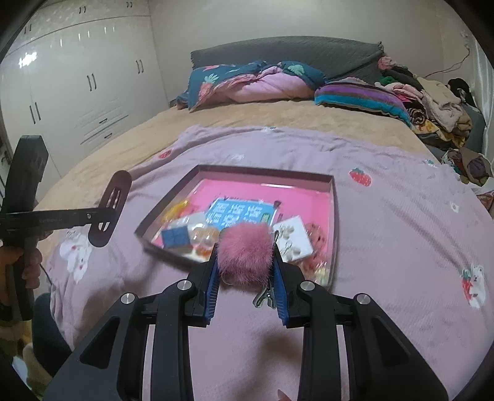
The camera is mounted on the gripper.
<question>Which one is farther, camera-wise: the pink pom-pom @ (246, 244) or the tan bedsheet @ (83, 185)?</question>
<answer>The tan bedsheet</answer>
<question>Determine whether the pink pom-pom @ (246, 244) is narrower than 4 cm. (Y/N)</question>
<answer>Y</answer>
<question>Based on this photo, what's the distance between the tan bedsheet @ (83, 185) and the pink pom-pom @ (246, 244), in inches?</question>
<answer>33.1 in</answer>
